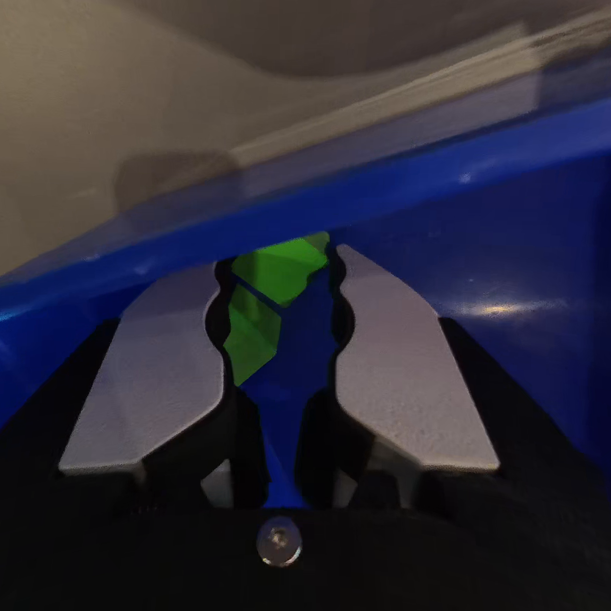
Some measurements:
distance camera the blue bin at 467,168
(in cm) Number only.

3.6

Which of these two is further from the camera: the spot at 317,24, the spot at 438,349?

spot at 317,24

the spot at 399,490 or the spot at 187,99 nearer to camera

spot at 399,490

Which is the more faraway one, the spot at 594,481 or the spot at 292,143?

spot at 292,143

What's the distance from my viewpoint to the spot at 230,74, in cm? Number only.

11.8

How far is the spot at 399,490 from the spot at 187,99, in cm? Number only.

12.8

